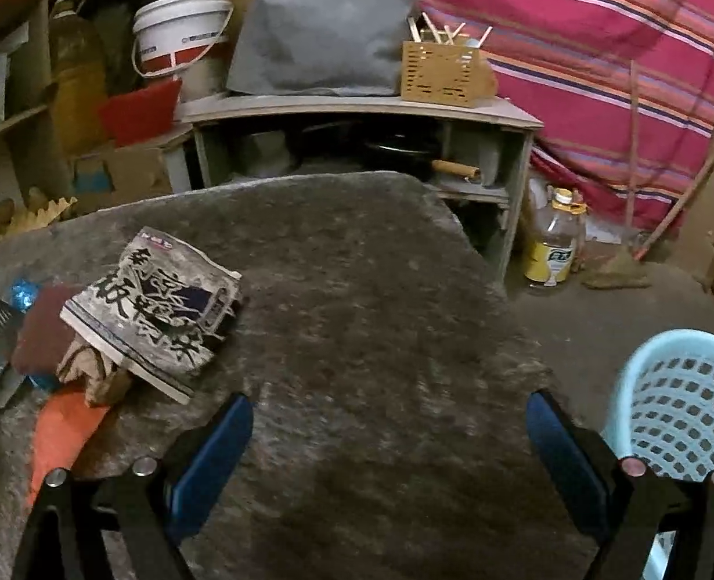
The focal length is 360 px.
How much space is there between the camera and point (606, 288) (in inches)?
40.38

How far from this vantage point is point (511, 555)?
0.374 ft

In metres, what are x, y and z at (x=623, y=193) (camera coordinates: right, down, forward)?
(0.968, -0.360, 1.008)

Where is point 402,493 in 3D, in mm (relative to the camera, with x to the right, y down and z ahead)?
(19, 95, 146)

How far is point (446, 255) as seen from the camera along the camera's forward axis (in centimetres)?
29.3

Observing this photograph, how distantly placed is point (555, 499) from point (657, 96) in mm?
1374

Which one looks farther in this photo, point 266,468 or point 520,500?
point 266,468

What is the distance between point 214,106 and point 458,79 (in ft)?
1.850

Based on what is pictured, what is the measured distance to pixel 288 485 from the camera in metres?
0.152

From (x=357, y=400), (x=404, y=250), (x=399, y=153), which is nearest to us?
(x=357, y=400)

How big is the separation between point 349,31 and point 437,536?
81.1 centimetres

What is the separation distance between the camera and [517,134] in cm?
64.1

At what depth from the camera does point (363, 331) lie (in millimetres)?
230

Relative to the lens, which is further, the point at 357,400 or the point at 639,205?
the point at 639,205

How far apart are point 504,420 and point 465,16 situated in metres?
1.045

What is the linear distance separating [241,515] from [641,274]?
144.3 centimetres

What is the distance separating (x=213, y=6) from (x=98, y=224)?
0.741m

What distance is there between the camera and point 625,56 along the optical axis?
72.4 centimetres

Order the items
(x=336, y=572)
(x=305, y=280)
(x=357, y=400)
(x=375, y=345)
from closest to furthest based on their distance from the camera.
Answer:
(x=336, y=572) → (x=357, y=400) → (x=375, y=345) → (x=305, y=280)

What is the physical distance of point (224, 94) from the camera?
0.859 m

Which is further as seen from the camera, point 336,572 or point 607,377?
point 607,377

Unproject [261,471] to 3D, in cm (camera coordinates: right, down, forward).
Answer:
(-4.9, 9.0, 15.7)

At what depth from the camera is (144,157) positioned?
1.997 ft
